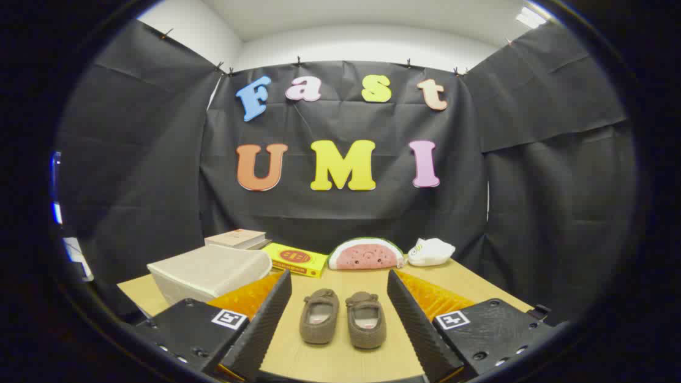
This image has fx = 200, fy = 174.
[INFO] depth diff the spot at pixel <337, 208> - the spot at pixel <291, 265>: 40.1 centimetres
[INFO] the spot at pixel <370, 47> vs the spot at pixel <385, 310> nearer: the spot at pixel <385, 310>
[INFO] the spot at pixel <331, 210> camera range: 106.2 centimetres
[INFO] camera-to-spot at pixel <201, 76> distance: 92.7 centimetres
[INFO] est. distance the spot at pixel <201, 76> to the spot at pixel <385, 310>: 185.0 centimetres
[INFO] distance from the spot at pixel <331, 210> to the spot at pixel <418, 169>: 54.5 centimetres
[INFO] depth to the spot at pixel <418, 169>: 102.2 centimetres
